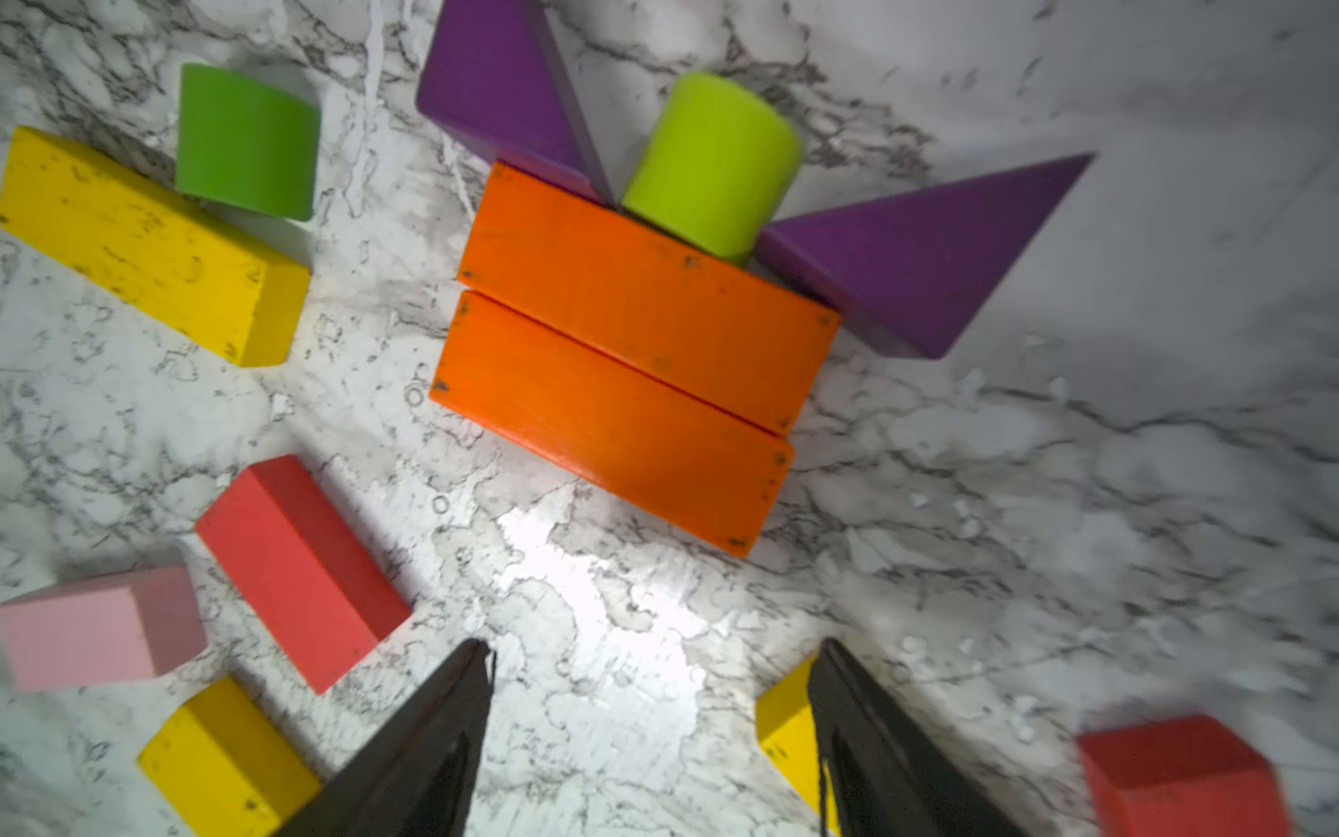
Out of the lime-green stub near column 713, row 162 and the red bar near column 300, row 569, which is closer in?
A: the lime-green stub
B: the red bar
A: the lime-green stub
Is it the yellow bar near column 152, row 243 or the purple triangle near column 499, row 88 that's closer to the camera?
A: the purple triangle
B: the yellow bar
A: the purple triangle
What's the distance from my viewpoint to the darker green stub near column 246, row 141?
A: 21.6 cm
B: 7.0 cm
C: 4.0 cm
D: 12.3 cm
D: 12.3 cm
